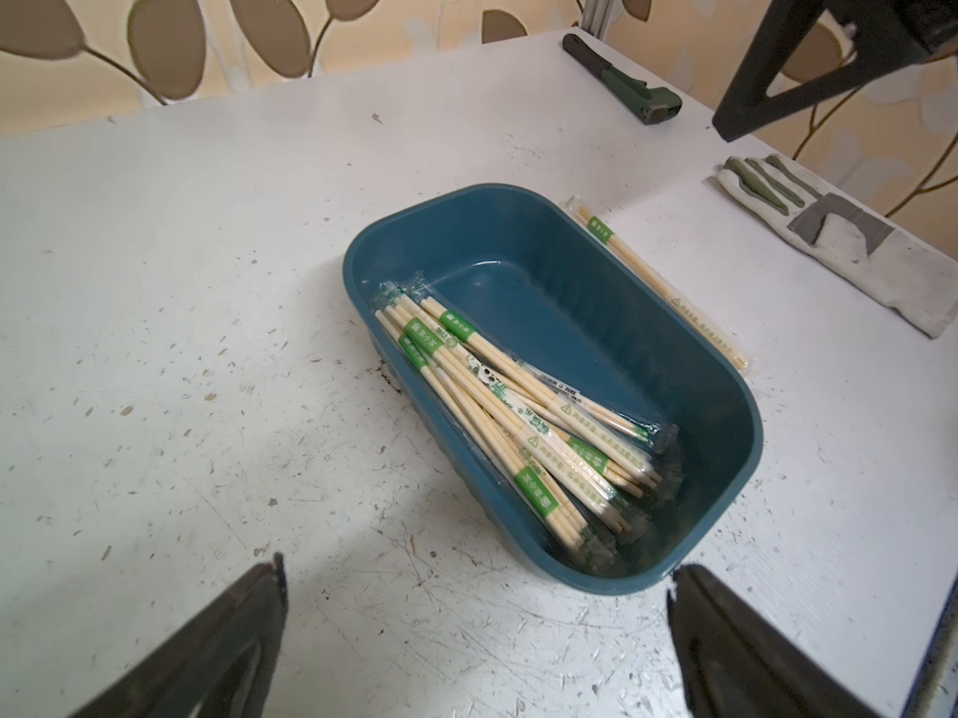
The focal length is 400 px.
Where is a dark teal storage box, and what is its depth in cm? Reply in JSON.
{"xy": [511, 260], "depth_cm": 35.6}
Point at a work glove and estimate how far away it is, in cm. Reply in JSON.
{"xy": [894, 267], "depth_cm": 40.4}
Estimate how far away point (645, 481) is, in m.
0.254
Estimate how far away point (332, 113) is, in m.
0.452
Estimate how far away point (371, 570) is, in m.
0.215
